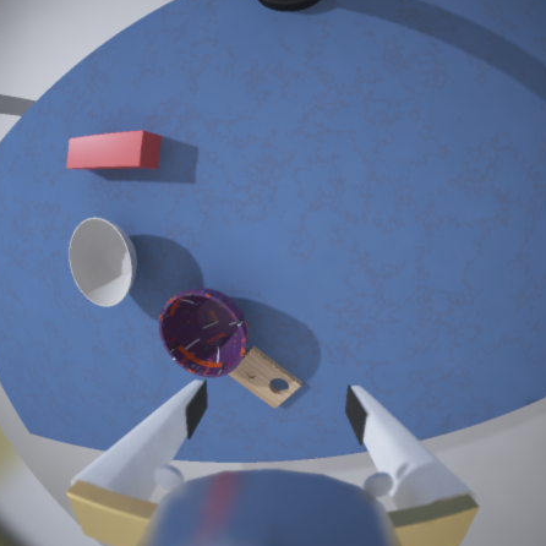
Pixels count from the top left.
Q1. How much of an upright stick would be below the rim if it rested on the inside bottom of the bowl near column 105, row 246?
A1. 4.6 centimetres

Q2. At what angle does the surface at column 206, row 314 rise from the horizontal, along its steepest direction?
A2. 0°

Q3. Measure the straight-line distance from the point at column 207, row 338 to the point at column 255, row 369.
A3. 7.2 centimetres

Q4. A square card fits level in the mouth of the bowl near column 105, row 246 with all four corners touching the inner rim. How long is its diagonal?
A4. 10.9 centimetres

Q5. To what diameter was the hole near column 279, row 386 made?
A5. 2.7 centimetres

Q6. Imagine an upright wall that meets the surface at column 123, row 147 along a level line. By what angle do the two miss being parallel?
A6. 90°

